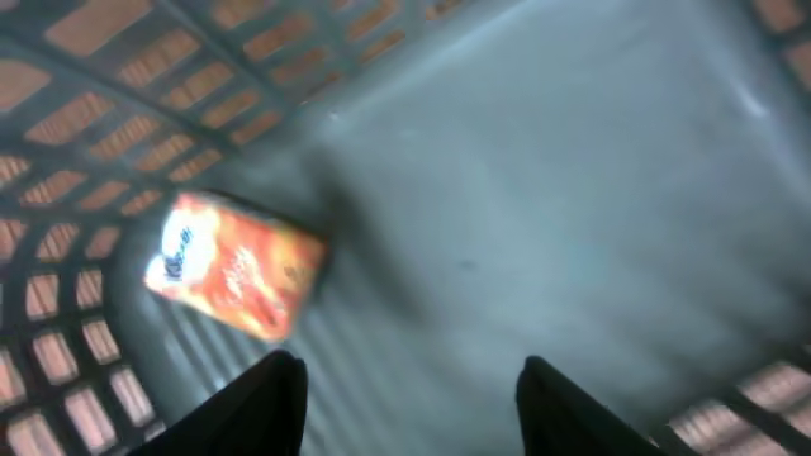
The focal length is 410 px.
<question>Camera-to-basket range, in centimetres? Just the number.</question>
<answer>21.5</answer>
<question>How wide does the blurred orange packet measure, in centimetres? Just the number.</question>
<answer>7.7</answer>
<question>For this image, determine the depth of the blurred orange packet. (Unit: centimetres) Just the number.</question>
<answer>19.4</answer>
